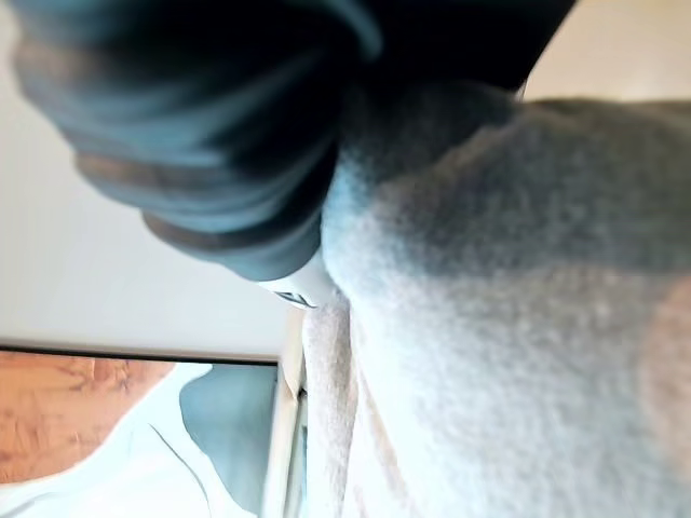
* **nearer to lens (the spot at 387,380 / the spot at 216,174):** the spot at 216,174
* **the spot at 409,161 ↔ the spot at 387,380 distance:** 5 cm
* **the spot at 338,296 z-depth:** 10 cm
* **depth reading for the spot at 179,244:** 7 cm
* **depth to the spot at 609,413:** 6 cm
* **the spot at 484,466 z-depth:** 7 cm
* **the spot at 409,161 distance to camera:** 7 cm
